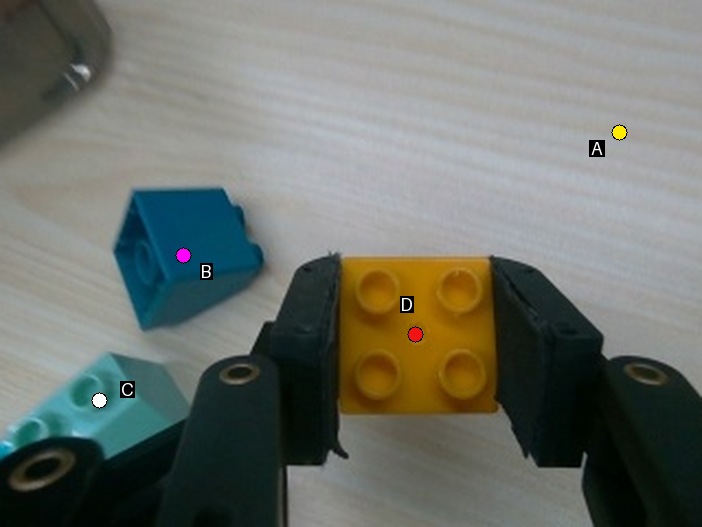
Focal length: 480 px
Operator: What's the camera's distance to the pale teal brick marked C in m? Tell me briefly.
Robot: Roughly 0.117 m.
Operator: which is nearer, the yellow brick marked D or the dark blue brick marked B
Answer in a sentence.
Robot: That would be the yellow brick.
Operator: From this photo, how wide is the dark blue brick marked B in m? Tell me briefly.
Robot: 0.042 m
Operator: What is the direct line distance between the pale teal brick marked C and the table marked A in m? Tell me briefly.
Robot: Around 0.180 m.
